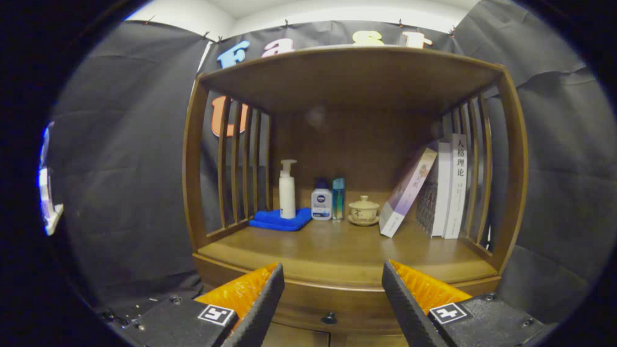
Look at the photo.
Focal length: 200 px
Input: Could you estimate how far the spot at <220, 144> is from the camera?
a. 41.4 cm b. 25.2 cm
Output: a. 41.4 cm
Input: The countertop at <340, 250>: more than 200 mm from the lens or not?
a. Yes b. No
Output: a. Yes
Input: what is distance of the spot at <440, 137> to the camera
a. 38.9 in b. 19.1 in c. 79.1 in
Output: b. 19.1 in
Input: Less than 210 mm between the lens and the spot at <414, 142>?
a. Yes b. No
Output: b. No
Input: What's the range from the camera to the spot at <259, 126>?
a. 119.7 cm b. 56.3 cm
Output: b. 56.3 cm
